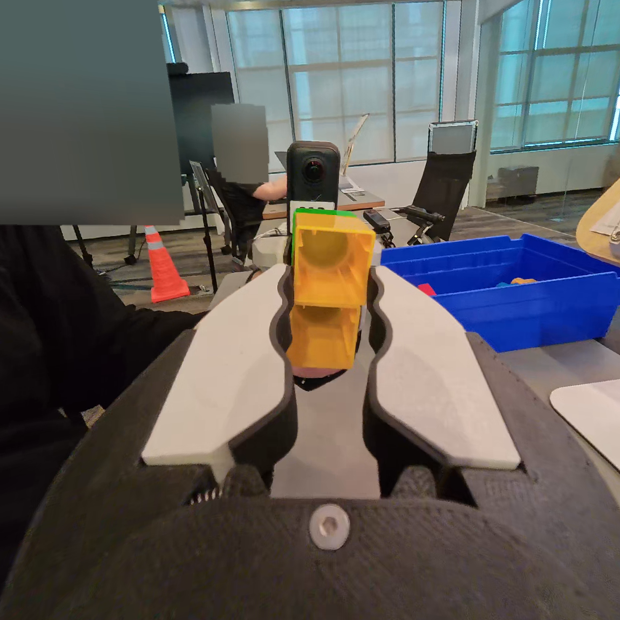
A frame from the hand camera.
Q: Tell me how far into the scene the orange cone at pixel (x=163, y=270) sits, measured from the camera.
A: Roughly 110.2 in
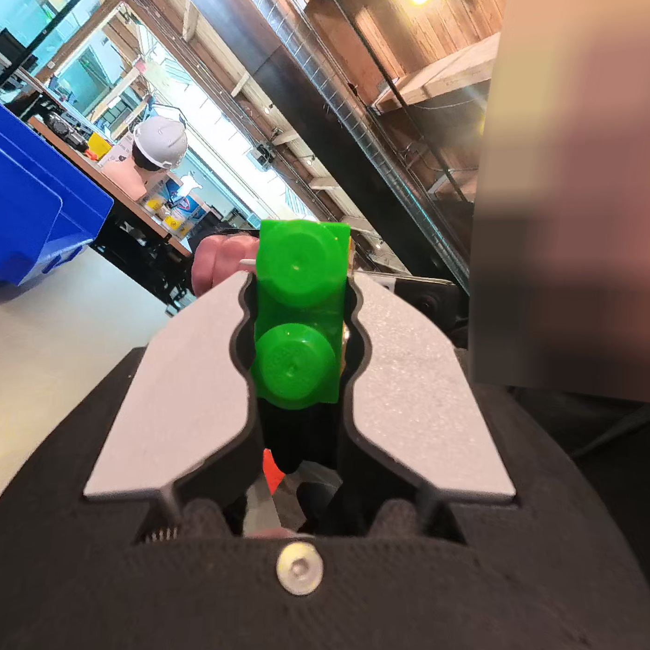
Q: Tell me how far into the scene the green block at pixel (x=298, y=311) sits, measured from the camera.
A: Roughly 4.9 in
